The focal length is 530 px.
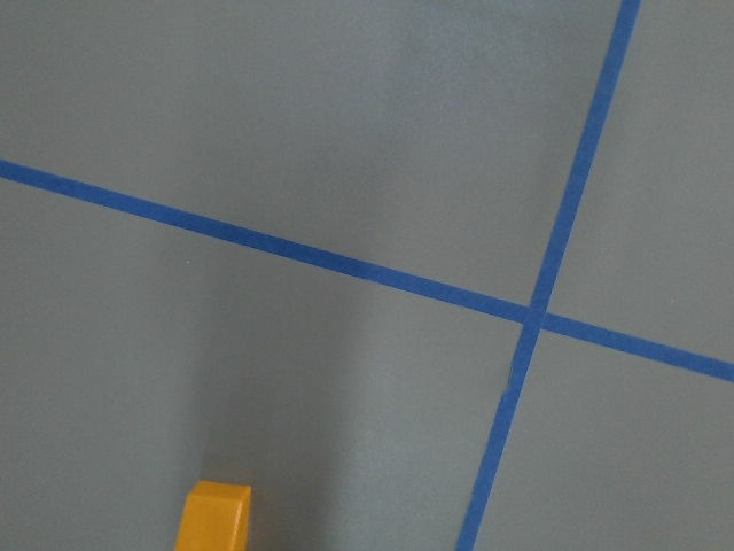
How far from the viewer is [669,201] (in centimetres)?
29.2

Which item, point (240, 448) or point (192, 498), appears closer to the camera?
point (192, 498)

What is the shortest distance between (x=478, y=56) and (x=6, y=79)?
0.269 meters

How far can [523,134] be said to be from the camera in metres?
0.293

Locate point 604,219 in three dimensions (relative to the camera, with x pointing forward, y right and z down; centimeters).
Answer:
(29.4, 13.1, -3.0)

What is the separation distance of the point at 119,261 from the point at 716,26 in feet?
1.167

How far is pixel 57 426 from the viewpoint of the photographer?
31.2 cm

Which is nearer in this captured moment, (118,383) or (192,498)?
(192,498)

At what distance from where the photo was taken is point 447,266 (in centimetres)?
29.9

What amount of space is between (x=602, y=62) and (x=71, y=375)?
0.350m

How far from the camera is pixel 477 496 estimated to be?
30.5 cm

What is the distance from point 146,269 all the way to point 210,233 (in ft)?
0.141

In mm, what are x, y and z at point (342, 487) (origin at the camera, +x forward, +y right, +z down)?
(308, -15, 124)

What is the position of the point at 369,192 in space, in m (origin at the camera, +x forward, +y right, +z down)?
(0.298, 0.001, -0.046)

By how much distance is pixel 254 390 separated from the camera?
1.007 ft

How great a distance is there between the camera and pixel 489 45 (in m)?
0.291

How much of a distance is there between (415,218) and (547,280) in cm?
8.1

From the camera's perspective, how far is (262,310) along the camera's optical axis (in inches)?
11.97

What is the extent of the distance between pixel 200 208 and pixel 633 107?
24.7 cm

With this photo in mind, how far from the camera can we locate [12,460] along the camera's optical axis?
31.4 centimetres
